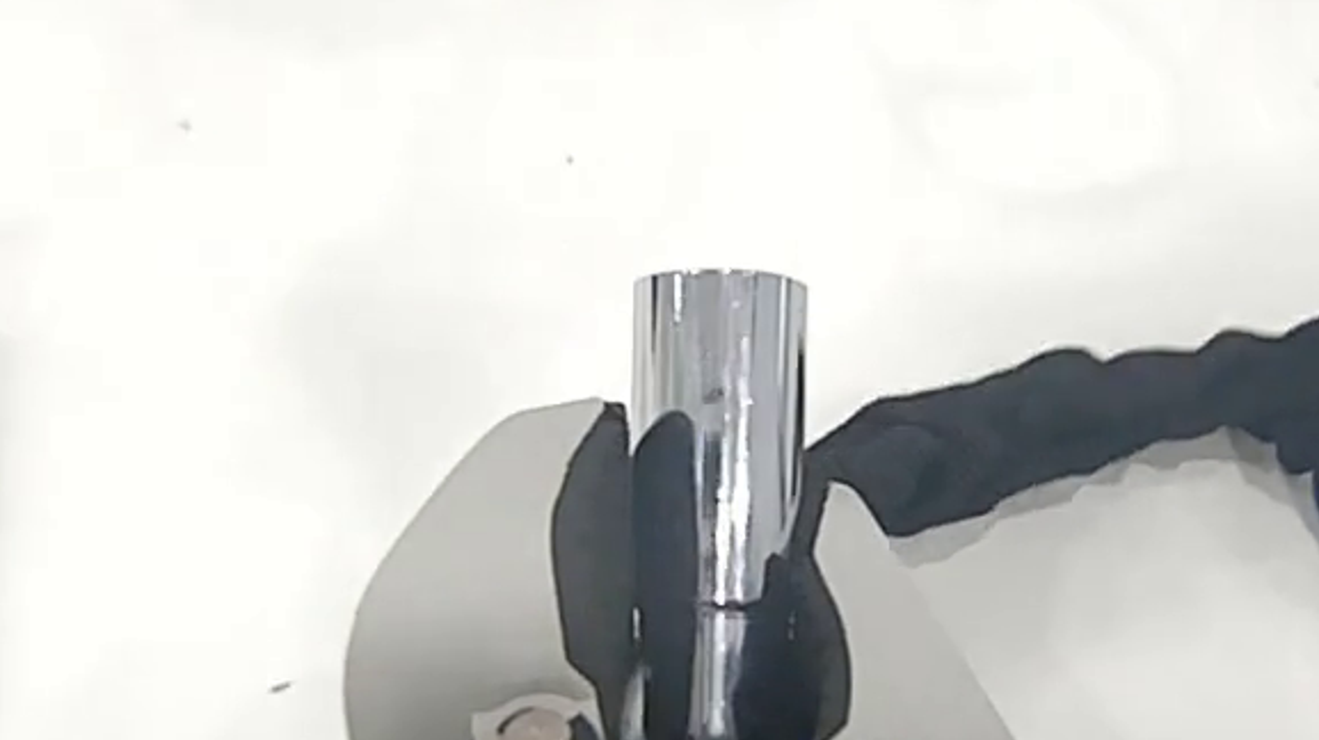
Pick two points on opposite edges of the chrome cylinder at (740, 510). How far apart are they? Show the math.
Real span ≈ 1.7 cm
Endpoints: (641, 509), (794, 511)
Apparent span = √((794 − 641)² + (511 − 509)²) = 153 px
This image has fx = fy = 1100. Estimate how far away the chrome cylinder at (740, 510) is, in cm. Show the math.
Depth = focal length × real span ÷ apparent span = 1100 × 1.7 ÷ 153 = 12.2 cm
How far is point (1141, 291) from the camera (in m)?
0.224
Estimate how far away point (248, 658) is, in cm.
17.7
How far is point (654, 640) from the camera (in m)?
0.116
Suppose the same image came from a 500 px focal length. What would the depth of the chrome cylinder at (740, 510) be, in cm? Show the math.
Depth = focal length × real span ÷ apparent span = 500 × 1.7 ÷ 153 = 5.6 cm
